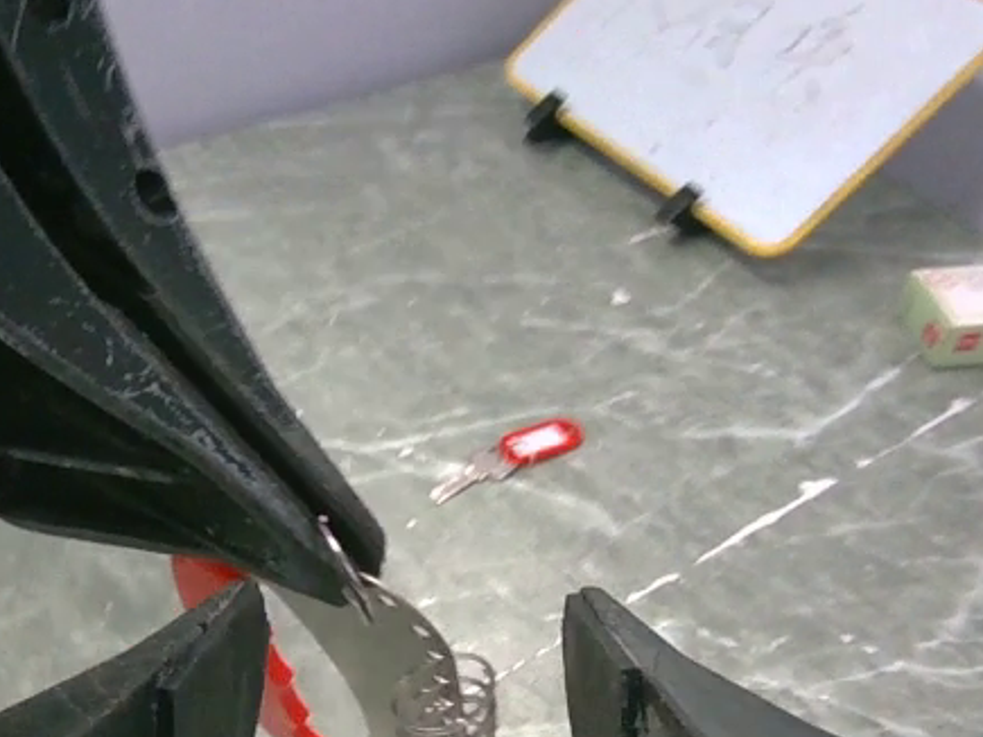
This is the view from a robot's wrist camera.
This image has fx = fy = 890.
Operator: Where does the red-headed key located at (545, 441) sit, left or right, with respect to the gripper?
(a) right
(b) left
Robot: a
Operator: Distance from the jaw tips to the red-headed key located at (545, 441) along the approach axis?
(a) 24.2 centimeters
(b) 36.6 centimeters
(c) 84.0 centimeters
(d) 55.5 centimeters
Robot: a
